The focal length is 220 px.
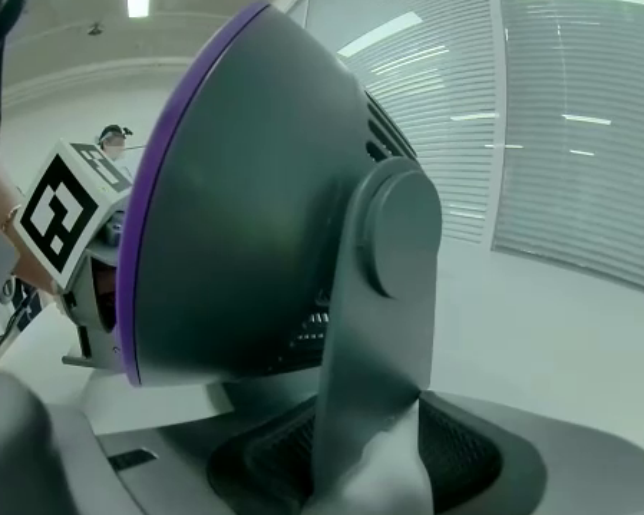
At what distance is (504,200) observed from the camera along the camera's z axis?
1.488ft

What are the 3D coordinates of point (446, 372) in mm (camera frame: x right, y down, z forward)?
(91, 85, 129)

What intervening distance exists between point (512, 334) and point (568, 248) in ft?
1.47

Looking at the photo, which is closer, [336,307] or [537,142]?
[336,307]

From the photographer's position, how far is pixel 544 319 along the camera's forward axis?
6.50 inches

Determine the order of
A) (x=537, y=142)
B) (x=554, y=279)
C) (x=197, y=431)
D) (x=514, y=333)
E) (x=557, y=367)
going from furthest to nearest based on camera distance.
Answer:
(x=537, y=142), (x=554, y=279), (x=514, y=333), (x=557, y=367), (x=197, y=431)

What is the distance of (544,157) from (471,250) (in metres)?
0.32

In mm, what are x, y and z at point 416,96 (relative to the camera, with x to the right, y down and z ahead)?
(290, -563, 620)

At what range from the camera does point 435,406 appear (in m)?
0.07

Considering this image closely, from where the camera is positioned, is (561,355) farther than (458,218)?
No

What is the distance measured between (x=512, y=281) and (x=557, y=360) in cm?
21.7

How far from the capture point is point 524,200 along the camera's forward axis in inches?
16.03

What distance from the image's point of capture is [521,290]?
0.799ft

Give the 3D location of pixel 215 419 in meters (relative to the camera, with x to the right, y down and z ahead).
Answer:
(-0.045, 0.061, 0.070)

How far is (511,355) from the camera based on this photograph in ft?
0.42

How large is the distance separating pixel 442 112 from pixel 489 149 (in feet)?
0.67

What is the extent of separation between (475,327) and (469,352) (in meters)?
0.05

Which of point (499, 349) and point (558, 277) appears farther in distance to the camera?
point (558, 277)

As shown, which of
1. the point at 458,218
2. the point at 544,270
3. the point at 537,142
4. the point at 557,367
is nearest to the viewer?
the point at 557,367

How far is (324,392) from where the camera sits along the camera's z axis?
2.45 inches

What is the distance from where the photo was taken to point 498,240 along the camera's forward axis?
0.48 meters

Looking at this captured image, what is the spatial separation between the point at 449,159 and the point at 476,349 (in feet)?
2.04

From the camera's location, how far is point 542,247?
1.237ft
